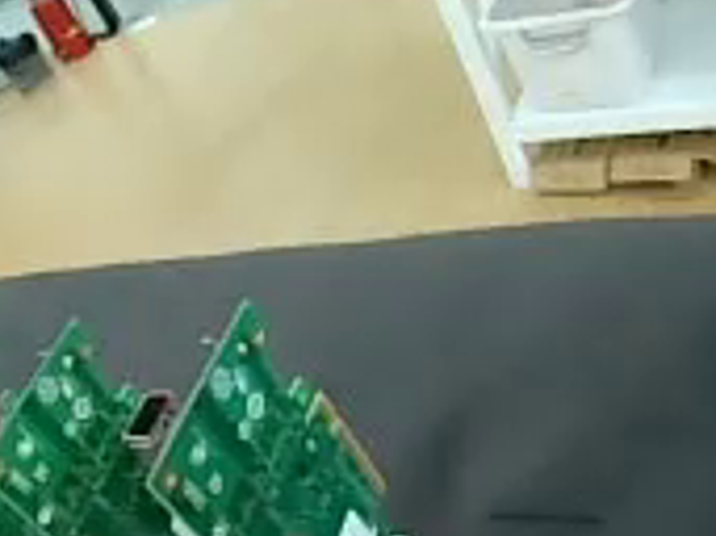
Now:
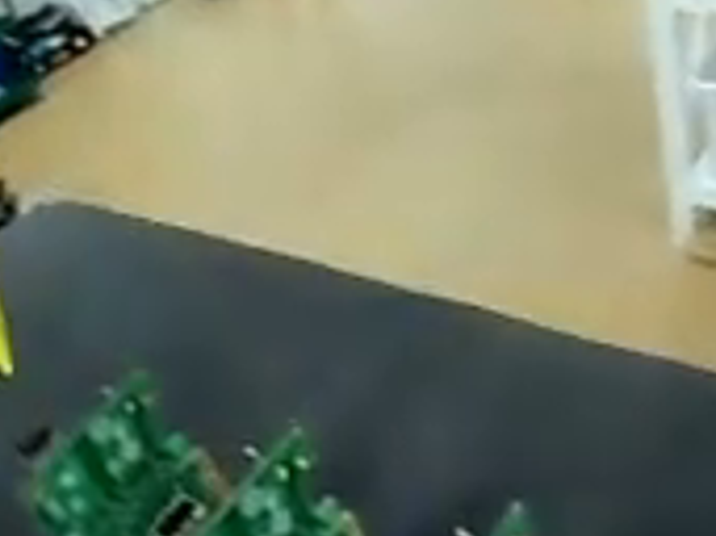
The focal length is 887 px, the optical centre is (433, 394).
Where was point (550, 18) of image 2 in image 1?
[349, 18]
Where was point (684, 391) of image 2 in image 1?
[475, 248]
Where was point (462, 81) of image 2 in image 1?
[282, 99]
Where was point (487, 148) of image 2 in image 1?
[320, 153]
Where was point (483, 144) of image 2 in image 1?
[315, 151]
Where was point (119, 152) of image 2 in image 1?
out of view
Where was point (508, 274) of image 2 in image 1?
hidden
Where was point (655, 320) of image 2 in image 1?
hidden
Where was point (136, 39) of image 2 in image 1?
out of view
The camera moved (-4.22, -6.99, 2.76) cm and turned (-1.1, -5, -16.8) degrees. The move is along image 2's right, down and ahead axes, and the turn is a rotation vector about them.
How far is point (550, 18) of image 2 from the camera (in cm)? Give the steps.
In image 1: (349, 18)
Lens distortion: too large to triangulate
Depth ≈ 284.5 cm
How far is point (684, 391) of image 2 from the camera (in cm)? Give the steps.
In image 1: (475, 248)
Lens distortion: too large to triangulate
Depth ≈ 43.9 cm
